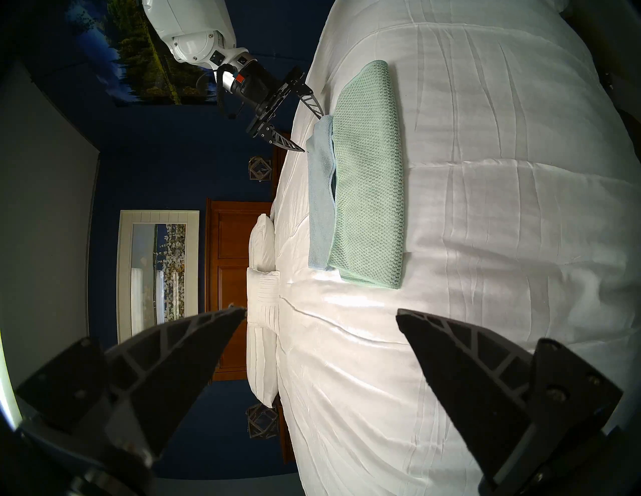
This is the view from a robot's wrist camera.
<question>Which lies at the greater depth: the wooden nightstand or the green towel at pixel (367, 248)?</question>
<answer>wooden nightstand</answer>
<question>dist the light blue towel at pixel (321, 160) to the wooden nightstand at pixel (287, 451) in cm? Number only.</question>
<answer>230.7</answer>
